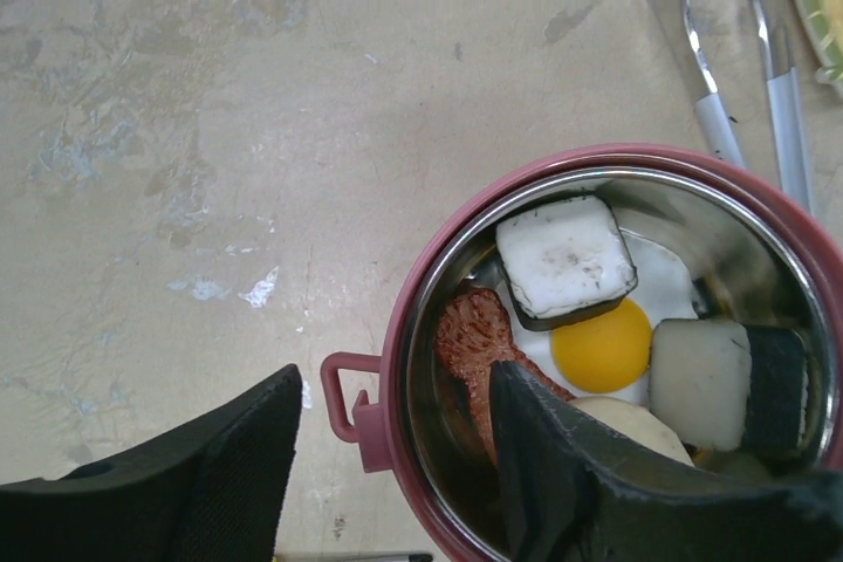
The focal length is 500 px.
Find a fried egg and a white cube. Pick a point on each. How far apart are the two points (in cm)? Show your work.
Fried egg: at (609, 344), depth ≈ 18.8 cm
White cube: at (564, 256), depth ≈ 17.2 cm
Offset across the image ≈ 3.8 cm
Depth offset = 18.8 − 17.2 = 1.6 cm
Straight-line distance = √(offset across the image² + depth offset²) = √(3.8² + 1.6²) = 4.1 cm
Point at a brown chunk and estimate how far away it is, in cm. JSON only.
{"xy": [468, 340], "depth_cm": 18.9}
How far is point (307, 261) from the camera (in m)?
0.315
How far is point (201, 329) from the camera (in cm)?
32.0
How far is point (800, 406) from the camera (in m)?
0.154
